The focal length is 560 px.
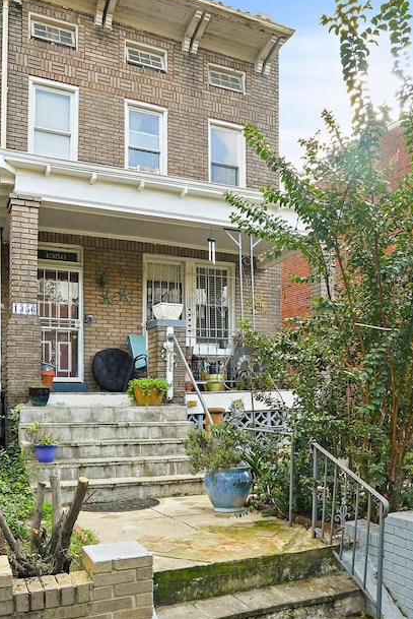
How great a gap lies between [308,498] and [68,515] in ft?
8.10

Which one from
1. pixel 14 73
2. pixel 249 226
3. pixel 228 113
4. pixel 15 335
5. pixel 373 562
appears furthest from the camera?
pixel 228 113

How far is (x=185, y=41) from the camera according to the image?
10991 millimetres

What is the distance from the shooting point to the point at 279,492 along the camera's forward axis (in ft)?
16.1

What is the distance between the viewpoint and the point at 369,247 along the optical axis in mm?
4392

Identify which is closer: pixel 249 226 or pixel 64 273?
pixel 249 226

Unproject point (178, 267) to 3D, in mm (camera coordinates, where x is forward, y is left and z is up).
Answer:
(11000, 557, 802)

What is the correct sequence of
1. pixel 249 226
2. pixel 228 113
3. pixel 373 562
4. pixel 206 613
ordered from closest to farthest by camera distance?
pixel 206 613 → pixel 373 562 → pixel 249 226 → pixel 228 113

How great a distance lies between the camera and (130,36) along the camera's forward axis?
419 inches

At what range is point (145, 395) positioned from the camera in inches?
309

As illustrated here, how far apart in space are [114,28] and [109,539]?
934 cm

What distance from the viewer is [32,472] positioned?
5709mm

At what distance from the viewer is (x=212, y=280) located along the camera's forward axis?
11331mm

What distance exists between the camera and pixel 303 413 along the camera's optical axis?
186 inches

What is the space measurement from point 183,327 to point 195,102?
4.83 meters

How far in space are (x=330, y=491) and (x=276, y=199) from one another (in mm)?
2450

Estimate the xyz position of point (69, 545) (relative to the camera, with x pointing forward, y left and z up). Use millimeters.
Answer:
(3046, 757, -1301)

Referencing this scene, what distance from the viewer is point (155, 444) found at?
687 cm

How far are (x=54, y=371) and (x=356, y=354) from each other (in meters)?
5.50

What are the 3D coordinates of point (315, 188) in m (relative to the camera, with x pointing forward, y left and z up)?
(4.49, -0.85, 0.94)

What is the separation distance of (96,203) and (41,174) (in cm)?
91

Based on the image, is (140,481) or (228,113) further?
(228,113)
